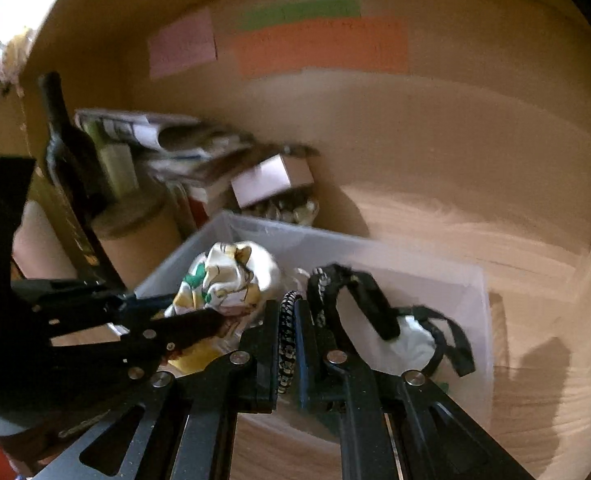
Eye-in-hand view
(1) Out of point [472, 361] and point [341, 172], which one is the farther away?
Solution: point [341, 172]
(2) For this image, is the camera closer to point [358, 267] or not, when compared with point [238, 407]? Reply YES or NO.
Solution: NO
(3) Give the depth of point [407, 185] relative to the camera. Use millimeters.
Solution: 272
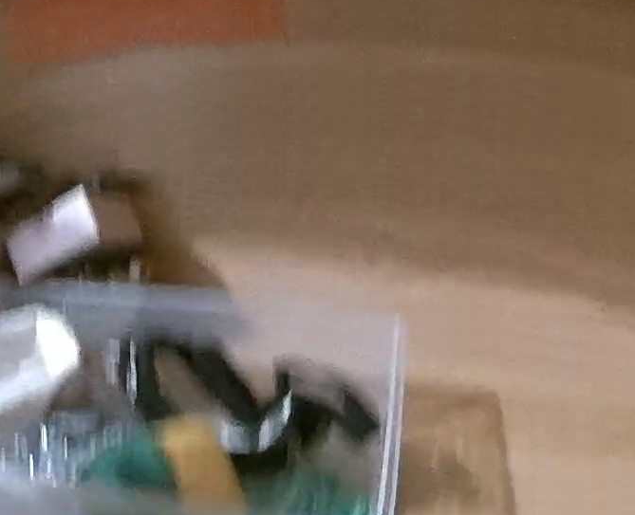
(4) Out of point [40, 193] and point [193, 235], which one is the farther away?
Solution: point [193, 235]
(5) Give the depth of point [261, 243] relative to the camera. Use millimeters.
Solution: 426
